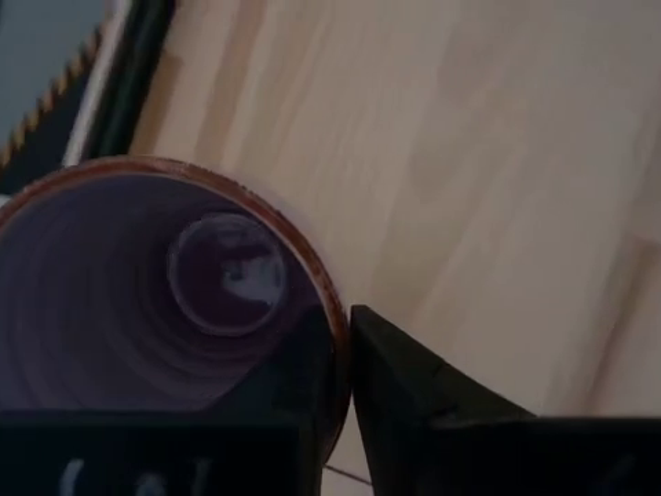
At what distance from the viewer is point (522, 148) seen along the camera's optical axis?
207 mm

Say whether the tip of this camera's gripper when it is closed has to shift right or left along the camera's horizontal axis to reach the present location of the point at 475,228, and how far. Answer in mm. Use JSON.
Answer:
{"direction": "right", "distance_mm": 62}

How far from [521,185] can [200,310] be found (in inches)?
5.94

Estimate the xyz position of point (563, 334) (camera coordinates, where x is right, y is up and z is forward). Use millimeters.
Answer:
(103, -38, 203)

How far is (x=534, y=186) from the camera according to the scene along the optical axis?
0.206m

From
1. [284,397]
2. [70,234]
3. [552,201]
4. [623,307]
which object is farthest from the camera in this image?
[623,307]

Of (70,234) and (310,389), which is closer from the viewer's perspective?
(310,389)

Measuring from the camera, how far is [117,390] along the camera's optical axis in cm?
13.4

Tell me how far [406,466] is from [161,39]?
280 mm

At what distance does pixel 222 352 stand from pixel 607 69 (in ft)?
0.675

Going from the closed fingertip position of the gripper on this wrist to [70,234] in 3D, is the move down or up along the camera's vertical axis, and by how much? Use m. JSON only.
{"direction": "up", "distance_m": 0.024}

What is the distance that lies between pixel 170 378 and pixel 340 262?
9.6 centimetres

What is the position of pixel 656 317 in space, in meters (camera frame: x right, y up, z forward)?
(0.174, -0.037, 0.247)

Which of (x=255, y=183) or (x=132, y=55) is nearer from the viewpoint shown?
(x=255, y=183)

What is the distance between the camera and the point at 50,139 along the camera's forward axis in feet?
0.884

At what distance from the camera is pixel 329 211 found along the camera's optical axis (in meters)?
0.218

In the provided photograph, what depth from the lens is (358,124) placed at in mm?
217

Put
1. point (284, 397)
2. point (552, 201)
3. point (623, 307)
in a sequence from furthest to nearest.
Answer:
point (623, 307) > point (552, 201) > point (284, 397)

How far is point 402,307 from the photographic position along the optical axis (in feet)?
0.685

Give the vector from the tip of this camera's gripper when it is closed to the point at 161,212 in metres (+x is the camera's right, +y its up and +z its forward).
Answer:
(-0.059, 0.032, 0.034)

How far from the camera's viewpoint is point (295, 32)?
0.219 m

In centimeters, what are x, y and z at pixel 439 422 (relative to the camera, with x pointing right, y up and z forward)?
(1.4, -2.2, 5.8)

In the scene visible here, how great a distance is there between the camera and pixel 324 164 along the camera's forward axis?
219mm

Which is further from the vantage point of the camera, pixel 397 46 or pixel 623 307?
pixel 623 307

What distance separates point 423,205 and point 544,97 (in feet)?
0.238

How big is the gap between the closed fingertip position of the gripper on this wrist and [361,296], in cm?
10.3
